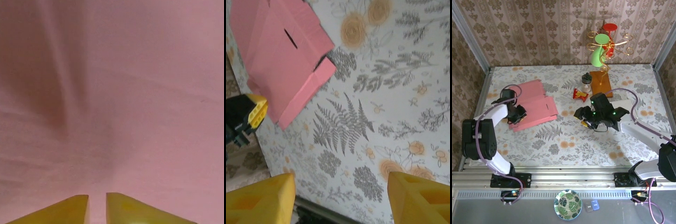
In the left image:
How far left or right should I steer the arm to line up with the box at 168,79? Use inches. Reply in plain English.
Measured left/right from the fingertips, the box at 168,79 sits 1.2 in to the right.
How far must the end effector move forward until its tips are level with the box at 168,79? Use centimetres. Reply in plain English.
The fingertips would come level with the box at 168,79 after a forward move of 4.5 cm.
